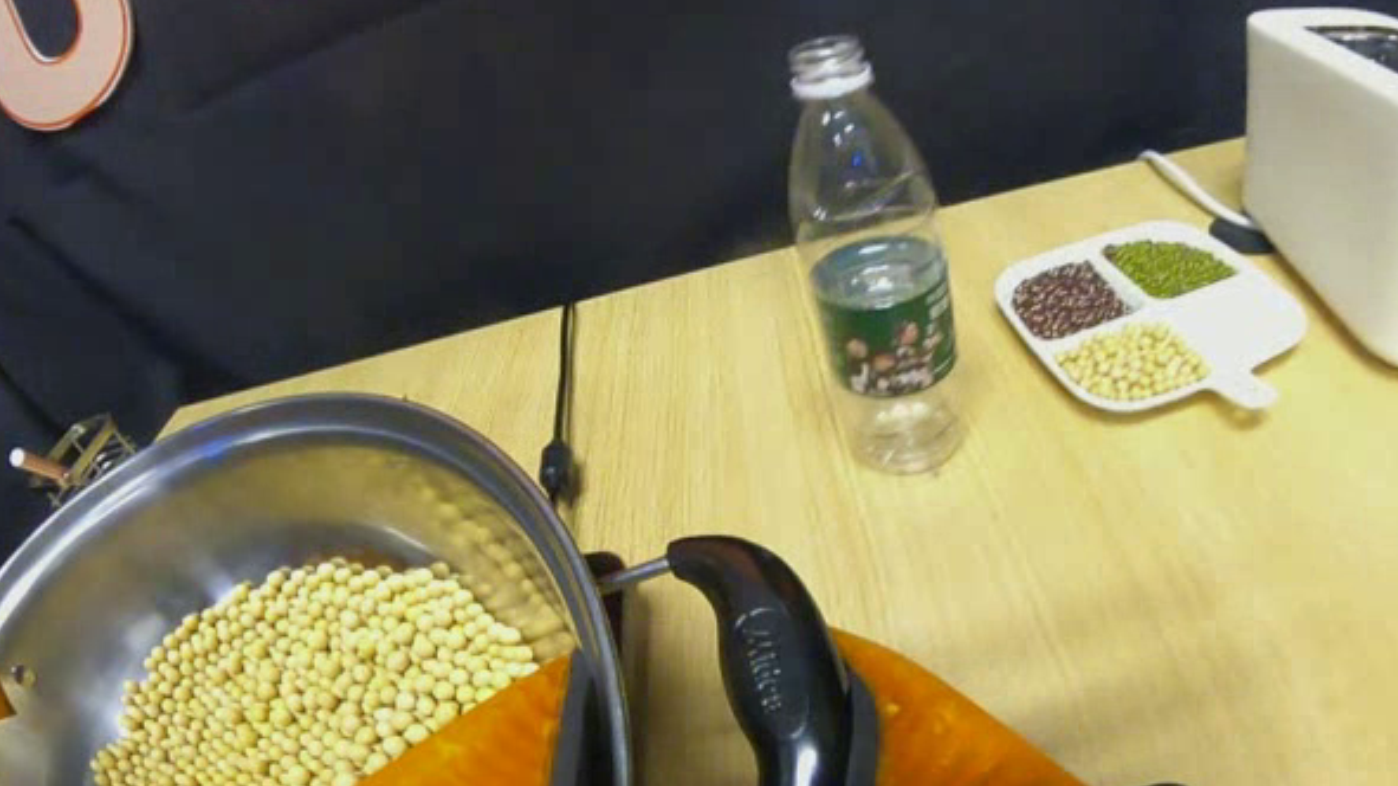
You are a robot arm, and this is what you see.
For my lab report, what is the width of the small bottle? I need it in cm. 5.7 centimeters
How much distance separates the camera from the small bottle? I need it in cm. 28.1 centimeters
